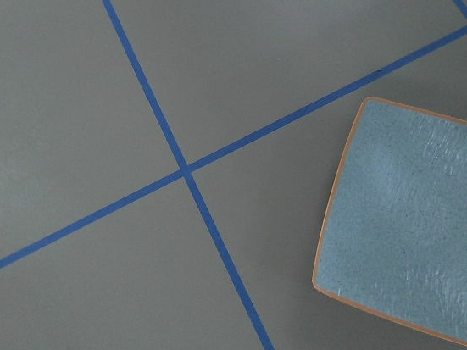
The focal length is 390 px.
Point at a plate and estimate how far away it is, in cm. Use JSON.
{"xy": [410, 218], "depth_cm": 40.0}
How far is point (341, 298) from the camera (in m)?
0.379
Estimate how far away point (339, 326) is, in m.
0.428
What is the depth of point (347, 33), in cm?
50.2
